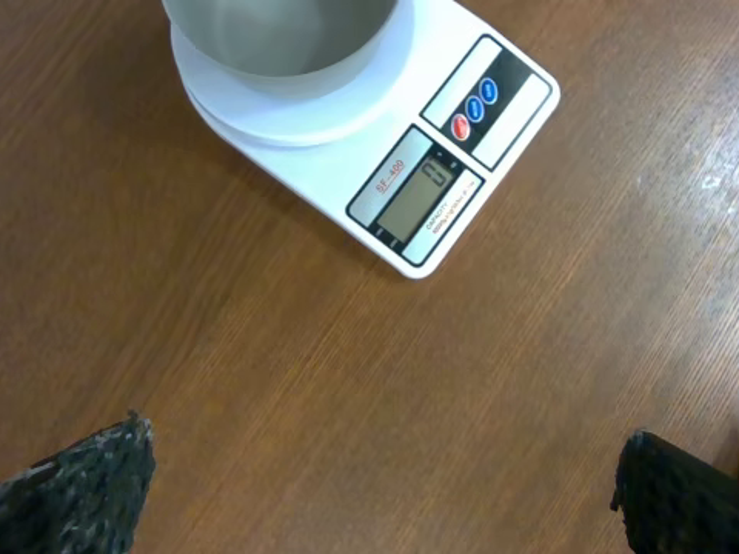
Prompt: Is the separation between the scale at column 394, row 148 and the tool tip below 38 cm?
Response: yes

Prompt: What forward distance along the gripper's axis separates the fingertips from the display (centimeters)?
Response: 22.2

Prompt: Relative to the gripper, how far over to the left or right is the display (centimeters)? Positive means right.
Response: +2.3

